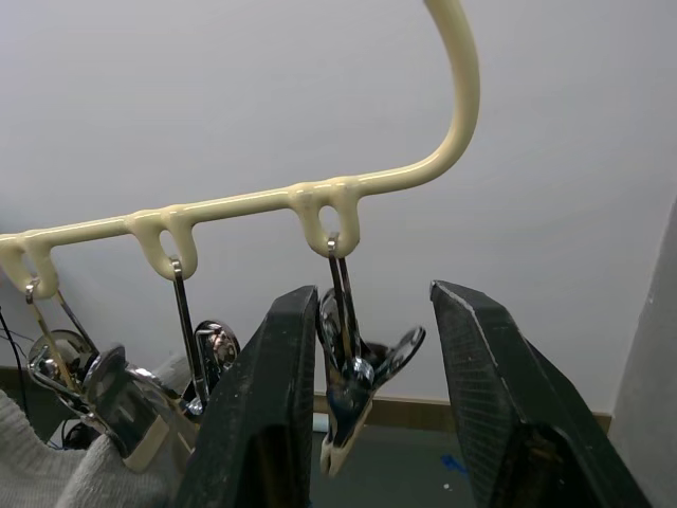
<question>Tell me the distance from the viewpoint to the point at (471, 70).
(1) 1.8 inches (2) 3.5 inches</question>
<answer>(2)</answer>
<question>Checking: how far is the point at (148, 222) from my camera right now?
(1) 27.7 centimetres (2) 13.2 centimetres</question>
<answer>(2)</answer>
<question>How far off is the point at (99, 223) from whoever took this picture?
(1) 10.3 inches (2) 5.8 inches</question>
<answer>(2)</answer>
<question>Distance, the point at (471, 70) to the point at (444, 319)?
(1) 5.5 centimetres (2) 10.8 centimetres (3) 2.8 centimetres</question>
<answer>(1)</answer>
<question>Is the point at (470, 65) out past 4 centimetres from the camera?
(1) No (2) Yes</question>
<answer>(2)</answer>
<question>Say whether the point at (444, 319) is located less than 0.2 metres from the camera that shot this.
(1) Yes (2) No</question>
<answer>(1)</answer>
